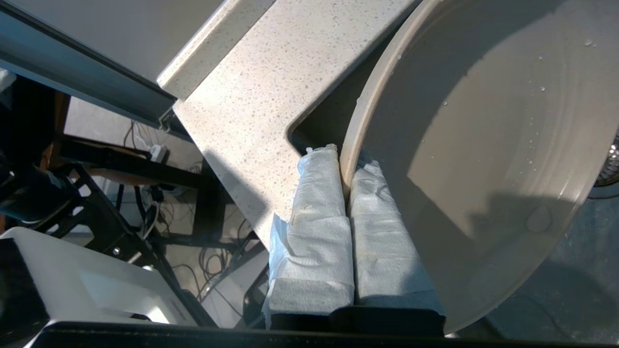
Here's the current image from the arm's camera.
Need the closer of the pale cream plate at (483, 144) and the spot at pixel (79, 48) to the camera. The pale cream plate at (483, 144)
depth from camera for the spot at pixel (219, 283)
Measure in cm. 106.1 cm
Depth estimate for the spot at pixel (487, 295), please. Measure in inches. 7.0 in
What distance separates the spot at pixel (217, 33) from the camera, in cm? 42.4 cm
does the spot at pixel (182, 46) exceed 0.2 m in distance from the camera Yes
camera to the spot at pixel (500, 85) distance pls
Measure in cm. 15.6 cm
